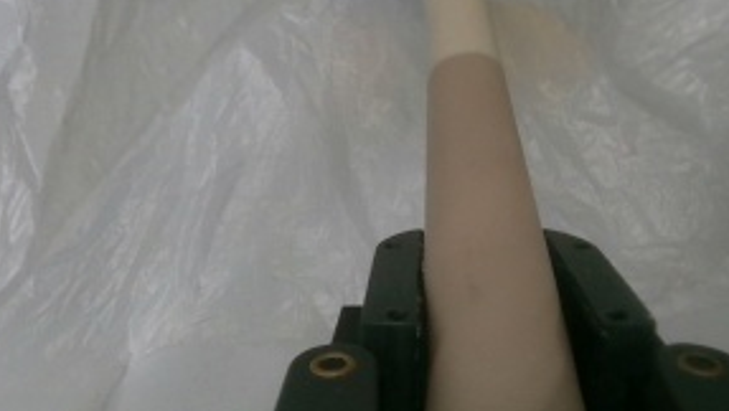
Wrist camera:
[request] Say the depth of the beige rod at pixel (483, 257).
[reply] 81 mm from the camera.
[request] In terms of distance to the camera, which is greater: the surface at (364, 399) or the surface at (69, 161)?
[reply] The surface at (69, 161), it's more distant.
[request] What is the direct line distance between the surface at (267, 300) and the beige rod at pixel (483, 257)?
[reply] Best guess: 100 mm.
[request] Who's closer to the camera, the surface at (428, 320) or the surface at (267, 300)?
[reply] Looks like the surface at (428, 320).
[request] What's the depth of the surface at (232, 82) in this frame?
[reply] Maybe 203 mm.
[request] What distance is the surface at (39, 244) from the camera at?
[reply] I'd say 185 mm.
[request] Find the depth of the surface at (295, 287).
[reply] Somewhere near 168 mm.
